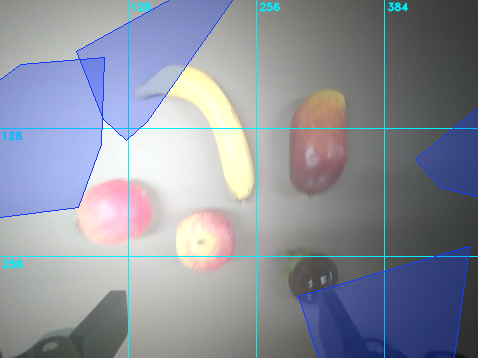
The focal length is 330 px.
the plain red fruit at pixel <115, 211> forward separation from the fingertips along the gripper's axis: 18.8cm
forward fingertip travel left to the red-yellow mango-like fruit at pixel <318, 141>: 19.7cm
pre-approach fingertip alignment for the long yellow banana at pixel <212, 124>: 2.7cm left, then 11.5cm up
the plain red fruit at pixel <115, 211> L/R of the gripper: left
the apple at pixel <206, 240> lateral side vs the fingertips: left
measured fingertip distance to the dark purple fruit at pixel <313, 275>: 21.9cm
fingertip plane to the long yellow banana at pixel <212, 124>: 22.2cm
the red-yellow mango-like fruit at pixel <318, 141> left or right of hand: right
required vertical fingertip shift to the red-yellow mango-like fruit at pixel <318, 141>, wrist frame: 9.3cm up
